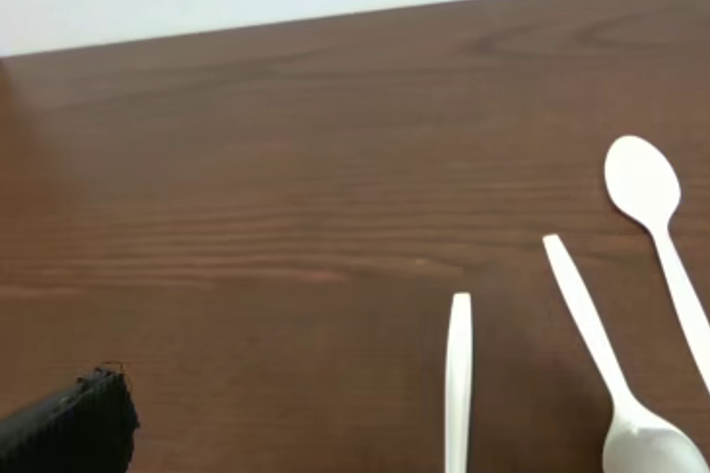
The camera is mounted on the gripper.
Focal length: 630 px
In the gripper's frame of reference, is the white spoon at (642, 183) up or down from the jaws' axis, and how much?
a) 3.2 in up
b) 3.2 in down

b) 3.2 in down

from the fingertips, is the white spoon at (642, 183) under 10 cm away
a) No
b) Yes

a) No

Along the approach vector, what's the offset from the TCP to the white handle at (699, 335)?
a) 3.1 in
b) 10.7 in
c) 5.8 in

c) 5.8 in

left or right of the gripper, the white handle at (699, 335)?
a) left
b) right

b) right

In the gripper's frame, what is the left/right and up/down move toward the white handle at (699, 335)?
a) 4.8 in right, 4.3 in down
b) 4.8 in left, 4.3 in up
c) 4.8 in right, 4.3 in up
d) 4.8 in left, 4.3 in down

a) 4.8 in right, 4.3 in down

